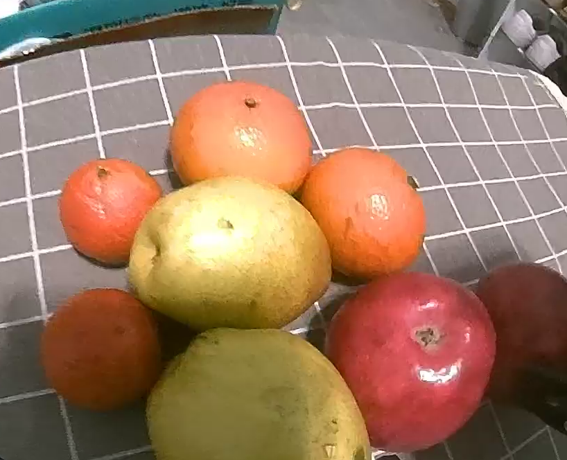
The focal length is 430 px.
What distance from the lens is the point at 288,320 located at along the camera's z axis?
0.155 meters

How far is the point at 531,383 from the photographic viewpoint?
13.7 centimetres

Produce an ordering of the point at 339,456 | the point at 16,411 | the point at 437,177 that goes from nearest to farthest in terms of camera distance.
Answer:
the point at 339,456
the point at 16,411
the point at 437,177

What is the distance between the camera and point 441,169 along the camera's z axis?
27.6 cm

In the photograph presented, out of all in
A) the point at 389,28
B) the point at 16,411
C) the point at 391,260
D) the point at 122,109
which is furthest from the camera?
the point at 389,28

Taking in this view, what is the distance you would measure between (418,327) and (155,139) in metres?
0.161

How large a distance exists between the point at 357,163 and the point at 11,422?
0.178 m

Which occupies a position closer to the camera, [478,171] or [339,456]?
[339,456]

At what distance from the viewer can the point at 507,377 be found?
150 mm

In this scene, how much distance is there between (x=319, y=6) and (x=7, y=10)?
0.971 metres

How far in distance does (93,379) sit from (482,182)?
0.276m

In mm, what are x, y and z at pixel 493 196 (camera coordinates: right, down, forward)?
(151, -32, 281)

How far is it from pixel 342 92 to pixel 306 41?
0.042m

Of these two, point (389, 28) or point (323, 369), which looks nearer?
point (323, 369)

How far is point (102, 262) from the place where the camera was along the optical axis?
177 millimetres

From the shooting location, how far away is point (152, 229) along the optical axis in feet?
0.451

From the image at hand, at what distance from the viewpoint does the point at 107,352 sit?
0.123 metres

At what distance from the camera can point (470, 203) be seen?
0.885 ft

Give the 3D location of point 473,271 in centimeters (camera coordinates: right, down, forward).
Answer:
(11.6, 1.8, 24.2)

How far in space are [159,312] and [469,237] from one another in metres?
0.200

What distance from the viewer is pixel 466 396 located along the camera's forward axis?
13.9 cm

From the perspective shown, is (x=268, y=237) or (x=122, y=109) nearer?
(x=268, y=237)

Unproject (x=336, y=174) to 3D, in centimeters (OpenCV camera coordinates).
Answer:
(2.3, -2.4, 18.0)
